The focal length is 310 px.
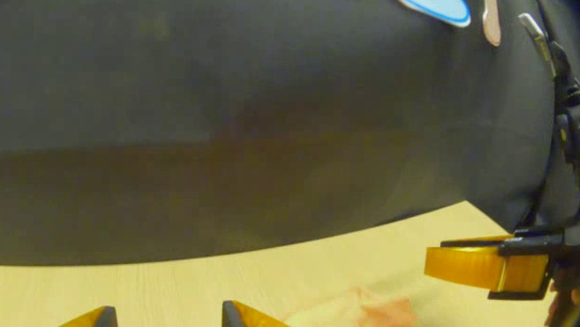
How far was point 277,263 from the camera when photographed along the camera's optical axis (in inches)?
15.35

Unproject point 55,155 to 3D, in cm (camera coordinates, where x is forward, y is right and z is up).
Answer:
(21.5, -21.3, 1.1)

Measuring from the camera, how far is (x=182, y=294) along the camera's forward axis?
0.985ft

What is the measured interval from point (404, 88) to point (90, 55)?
15.37 inches

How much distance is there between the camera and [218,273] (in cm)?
34.7

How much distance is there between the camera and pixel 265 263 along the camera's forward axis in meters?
0.38

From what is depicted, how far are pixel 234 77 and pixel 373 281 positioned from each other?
1.154ft

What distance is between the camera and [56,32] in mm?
182

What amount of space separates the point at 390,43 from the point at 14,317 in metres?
0.59

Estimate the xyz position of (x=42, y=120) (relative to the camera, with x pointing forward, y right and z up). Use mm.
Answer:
(199, -215, 49)

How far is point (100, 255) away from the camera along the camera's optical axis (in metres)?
0.28

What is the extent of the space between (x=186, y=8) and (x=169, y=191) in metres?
0.21

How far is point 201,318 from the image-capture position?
0.28 meters

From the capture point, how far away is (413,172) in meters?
0.49

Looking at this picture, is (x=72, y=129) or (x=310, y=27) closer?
(x=72, y=129)

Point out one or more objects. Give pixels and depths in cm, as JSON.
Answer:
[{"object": "pale wood-grain table", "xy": [169, 287], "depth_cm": 30.4}]

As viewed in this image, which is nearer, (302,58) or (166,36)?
(166,36)

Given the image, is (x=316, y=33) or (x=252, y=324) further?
(x=316, y=33)
